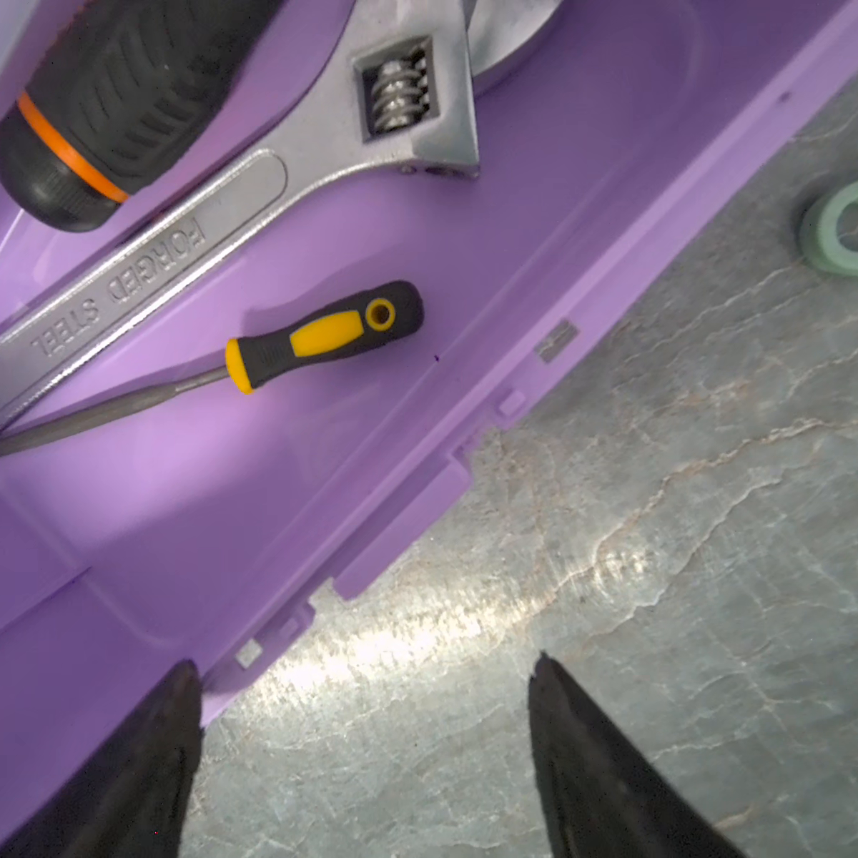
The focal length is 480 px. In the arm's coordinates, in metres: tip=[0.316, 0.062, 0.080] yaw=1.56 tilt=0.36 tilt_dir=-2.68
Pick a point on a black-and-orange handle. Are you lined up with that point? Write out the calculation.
Black-and-orange handle: at (126, 91)
Where the gripper would land: (397, 548)
Offset right in the picture ≈ -0.061 m
Offset up in the picture ≈ 0.118 m
Picture right, in the arm's axes = (cos(yaw), sin(yaw)) = (cos(1.56), sin(1.56)) = (0.011, 1.000)
Picture up, in the arm's axes = (-sin(yaw), cos(yaw)) = (-1.000, 0.011)
Move = offset right × picture right + offset up × picture up = -0.061 × (0.011, 1.000) + 0.118 × (-1.000, 0.011) = (-0.119, -0.060) m
Target = tip + move = (0.316, 0.062) + (-0.119, -0.060) = (0.197, 0.002) m
Length of the move = √((-0.119)² + (-0.060)²) = 0.133 m
Lined up (within 0.02 m)? 0.133 ≥ 0.02, so no
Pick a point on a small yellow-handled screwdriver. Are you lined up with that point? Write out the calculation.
Small yellow-handled screwdriver: at (375, 317)
Where the gripper would land: (397, 548)
Offset right in the picture ≈ -0.006 m
Offset up in the picture ≈ 0.071 m
Picture right, in the arm's axes = (cos(yaw), sin(yaw)) = (cos(1.56), sin(1.56)) = (0.011, 1.000)
Picture up, in the arm's axes = (-sin(yaw), cos(yaw)) = (-1.000, 0.011)
Move = offset right × picture right + offset up × picture up = -0.006 × (0.011, 1.000) + 0.071 × (-1.000, 0.011) = (-0.071, -0.005) m
Target = tip + move = (0.316, 0.062) + (-0.071, -0.005) = (0.245, 0.057) m
Length of the move = √((-0.071)² + (-0.005)²) = 0.071 m
Lined up (within 0.02 m)? 0.071 ≥ 0.02, so no
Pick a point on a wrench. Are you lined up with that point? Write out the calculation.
Wrench: at (384, 111)
Where the gripper would land: (397, 548)
Offset right in the picture ≈ -0.003 m
Offset up in the picture ≈ 0.121 m
Picture right, in the arm's axes = (cos(yaw), sin(yaw)) = (cos(1.56), sin(1.56)) = (0.011, 1.000)
Picture up, in the arm's axes = (-sin(yaw), cos(yaw)) = (-1.000, 0.011)
Move = offset right × picture right + offset up × picture up = -0.003 × (0.011, 1.000) + 0.121 × (-1.000, 0.011) = (-0.121, -0.002) m
Target = tip + move = (0.316, 0.062) + (-0.121, -0.002) = (0.195, 0.060) m
Length of the move = √((-0.121)² + (-0.002)²) = 0.121 m
Lined up (within 0.02 m)? 0.121 ≥ 0.02, so no
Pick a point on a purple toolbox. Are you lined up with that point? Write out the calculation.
Purple toolbox: at (126, 549)
Where the gripper would land: (397, 548)
Offset right in the picture ≈ -0.099 m
Offset up in the picture ≈ -0.006 m
Picture right, in the arm's axes = (cos(yaw), sin(yaw)) = (cos(1.56), sin(1.56)) = (0.011, 1.000)
Picture up, in the arm's axes = (-sin(yaw), cos(yaw)) = (-1.000, 0.011)
Move = offset right × picture right + offset up × picture up = -0.099 × (0.011, 1.000) + (-0.006) × (-1.000, 0.011) = (0.005, -0.099) m
Target = tip + move = (0.316, 0.062) + (0.005, -0.099) = (0.321, -0.037) m
Length of the move = √(0.005² + (-0.099)²) = 0.099 m
Lined up (within 0.02 m)? 0.099 ≥ 0.02, so no
